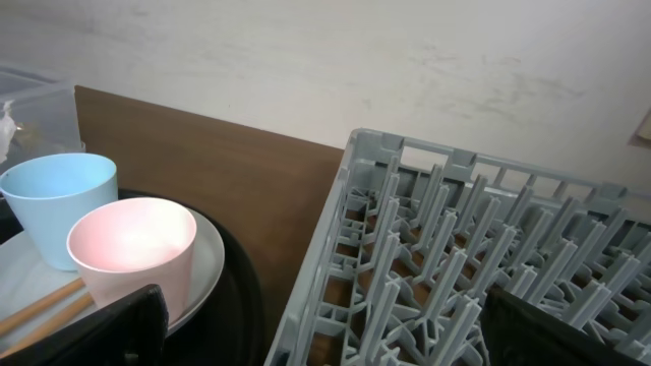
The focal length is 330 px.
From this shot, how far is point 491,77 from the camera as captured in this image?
0.526 m

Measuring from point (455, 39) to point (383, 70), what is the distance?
0.387ft

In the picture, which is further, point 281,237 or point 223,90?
point 223,90

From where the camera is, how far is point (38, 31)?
67.4cm

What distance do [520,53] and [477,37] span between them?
7.0 centimetres

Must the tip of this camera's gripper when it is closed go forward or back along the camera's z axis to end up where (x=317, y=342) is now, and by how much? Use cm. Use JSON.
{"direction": "forward", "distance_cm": 17.9}

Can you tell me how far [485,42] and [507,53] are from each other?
0.038 metres

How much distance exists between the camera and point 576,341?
6.3 cm

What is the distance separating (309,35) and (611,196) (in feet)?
1.623

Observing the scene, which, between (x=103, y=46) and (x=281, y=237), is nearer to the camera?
(x=281, y=237)

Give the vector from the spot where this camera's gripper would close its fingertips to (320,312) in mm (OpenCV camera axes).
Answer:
(-1, 81, 196)

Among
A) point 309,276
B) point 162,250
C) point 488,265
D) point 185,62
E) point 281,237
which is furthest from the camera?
point 185,62

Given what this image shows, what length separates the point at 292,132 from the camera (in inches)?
25.63

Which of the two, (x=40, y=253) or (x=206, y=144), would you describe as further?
(x=206, y=144)

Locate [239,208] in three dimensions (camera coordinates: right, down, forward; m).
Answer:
(-0.107, 0.035, 0.427)

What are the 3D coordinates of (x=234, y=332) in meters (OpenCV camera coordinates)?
(-0.072, 0.124, 0.269)

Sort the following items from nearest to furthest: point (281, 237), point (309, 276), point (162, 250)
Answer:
point (309, 276) → point (162, 250) → point (281, 237)

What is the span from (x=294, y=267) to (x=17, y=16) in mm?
797

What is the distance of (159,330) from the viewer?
0.092 meters

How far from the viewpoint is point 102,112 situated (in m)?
0.632

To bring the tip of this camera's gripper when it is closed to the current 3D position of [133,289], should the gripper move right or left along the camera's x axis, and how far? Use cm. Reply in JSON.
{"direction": "left", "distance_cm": 12.0}

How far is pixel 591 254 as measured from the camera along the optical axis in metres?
0.403

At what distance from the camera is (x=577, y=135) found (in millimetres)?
537

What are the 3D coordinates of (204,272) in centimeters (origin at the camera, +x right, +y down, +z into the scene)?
(-11.3, 8.7, 31.5)

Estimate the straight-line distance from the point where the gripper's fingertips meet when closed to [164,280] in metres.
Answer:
0.167

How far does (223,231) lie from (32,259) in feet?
0.549

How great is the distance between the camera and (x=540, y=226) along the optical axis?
368 mm
